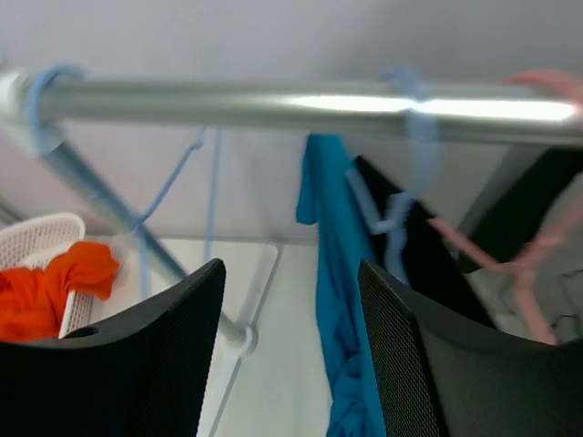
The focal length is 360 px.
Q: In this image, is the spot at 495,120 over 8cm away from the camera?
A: yep
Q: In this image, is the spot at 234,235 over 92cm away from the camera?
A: nope
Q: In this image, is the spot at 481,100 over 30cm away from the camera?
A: nope
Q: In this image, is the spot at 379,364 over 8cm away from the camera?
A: yep
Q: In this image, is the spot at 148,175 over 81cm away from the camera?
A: nope
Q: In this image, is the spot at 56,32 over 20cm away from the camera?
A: yep
